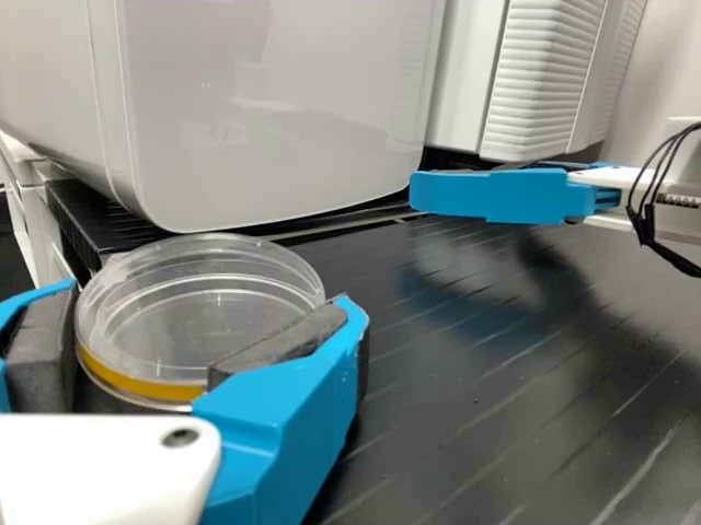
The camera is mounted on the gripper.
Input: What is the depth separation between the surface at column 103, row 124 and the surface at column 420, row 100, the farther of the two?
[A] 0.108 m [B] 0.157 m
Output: B
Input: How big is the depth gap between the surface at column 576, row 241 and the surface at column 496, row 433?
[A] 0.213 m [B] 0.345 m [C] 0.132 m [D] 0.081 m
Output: A
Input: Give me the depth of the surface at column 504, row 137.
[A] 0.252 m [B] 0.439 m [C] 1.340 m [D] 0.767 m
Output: B
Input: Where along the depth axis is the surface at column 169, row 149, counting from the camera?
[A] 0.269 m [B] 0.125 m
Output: A
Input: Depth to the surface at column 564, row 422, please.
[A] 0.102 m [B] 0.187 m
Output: B
